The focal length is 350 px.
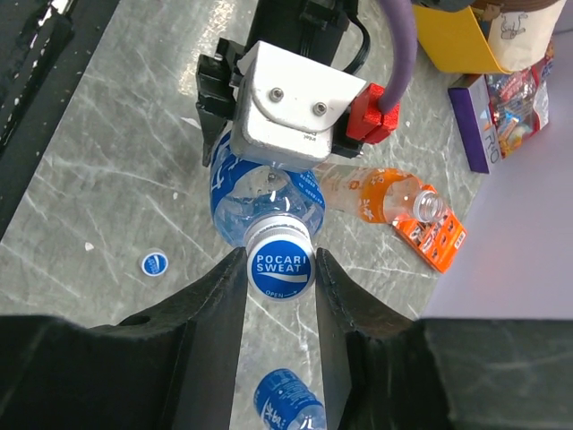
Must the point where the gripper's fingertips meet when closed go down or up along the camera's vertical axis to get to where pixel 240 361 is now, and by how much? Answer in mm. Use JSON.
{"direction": "down", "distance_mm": 28}

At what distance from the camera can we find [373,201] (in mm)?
352

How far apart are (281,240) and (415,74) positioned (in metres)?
0.542

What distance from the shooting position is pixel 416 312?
28.49 inches

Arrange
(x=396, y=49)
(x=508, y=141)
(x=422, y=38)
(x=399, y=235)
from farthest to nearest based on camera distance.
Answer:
(x=508, y=141), (x=399, y=235), (x=422, y=38), (x=396, y=49)

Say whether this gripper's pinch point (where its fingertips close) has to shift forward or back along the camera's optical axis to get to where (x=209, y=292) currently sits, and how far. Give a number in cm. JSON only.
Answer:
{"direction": "back", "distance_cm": 5.5}

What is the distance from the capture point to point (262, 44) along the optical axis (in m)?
0.144

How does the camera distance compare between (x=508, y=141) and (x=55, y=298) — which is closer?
(x=55, y=298)

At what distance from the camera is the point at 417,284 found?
705 mm

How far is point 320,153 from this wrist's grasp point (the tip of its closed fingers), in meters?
0.048

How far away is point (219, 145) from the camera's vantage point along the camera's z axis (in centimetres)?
23.3

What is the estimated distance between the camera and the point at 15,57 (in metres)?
0.314

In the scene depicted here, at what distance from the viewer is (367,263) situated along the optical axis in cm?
61.6

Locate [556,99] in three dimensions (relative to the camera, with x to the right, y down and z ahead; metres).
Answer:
(0.532, -0.228, 0.704)

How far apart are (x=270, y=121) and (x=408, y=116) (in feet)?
1.653

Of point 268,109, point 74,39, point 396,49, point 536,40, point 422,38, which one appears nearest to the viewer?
point 396,49

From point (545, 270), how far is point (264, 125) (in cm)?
67.4

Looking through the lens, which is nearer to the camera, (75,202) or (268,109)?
(268,109)

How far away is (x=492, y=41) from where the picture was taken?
480 millimetres

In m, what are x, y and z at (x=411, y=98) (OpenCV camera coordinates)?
(0.197, -0.189, 0.583)

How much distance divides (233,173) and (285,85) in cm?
5.6

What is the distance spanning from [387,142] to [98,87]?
41.6 cm

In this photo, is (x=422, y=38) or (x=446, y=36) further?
(x=422, y=38)

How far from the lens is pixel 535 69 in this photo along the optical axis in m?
0.634

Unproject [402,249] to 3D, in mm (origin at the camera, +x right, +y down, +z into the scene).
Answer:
(204, 68, 657)

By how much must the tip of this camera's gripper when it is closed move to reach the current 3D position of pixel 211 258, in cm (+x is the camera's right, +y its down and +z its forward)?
(-10.1, 4.1, 30.9)

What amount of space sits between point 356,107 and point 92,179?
0.324m
